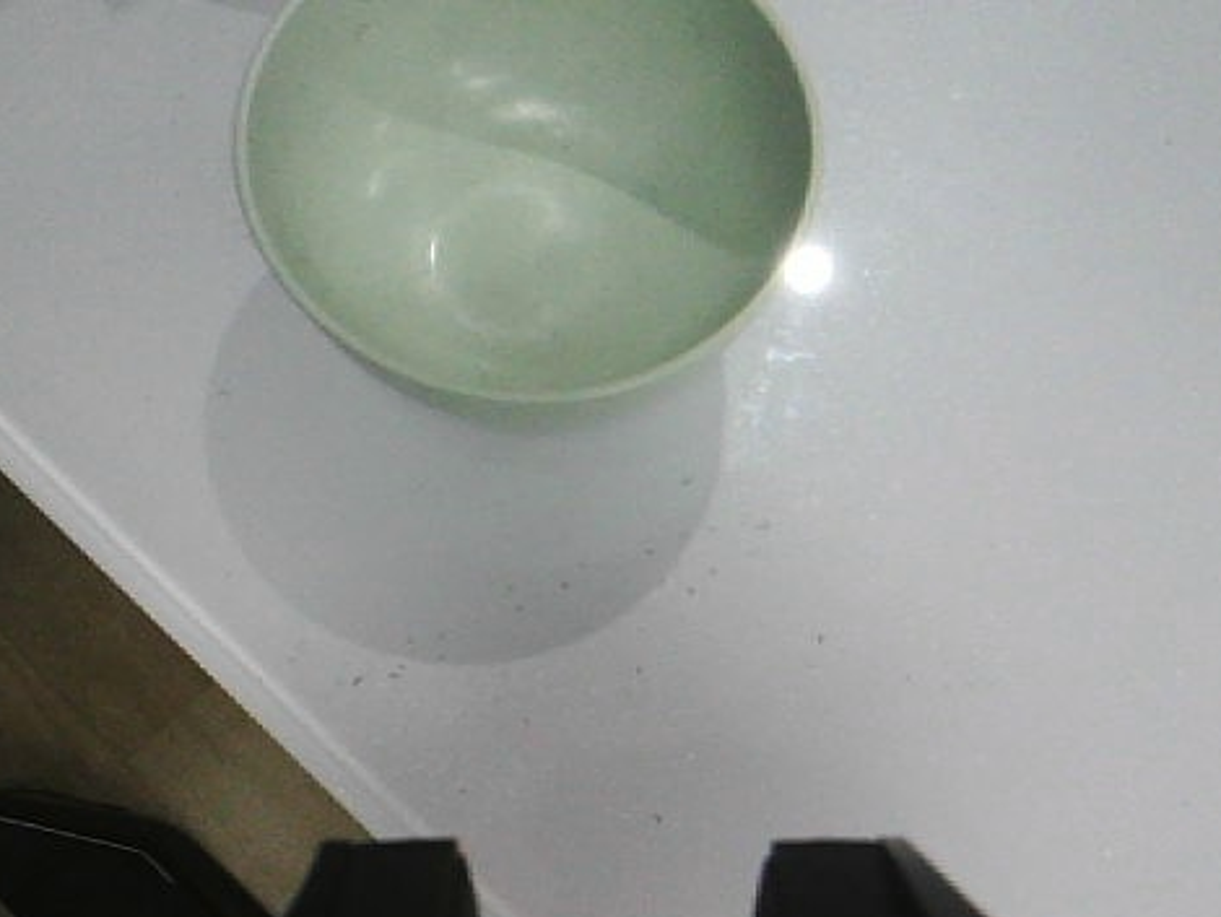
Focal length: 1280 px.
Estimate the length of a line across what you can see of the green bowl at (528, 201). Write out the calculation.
True size ≈ 12.6 cm
Edge pixels: (242, 200), (806, 200)
Size in pixels = 806 - 242 = 564 px
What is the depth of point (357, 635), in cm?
32.3
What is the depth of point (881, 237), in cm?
36.2
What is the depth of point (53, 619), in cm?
116.3
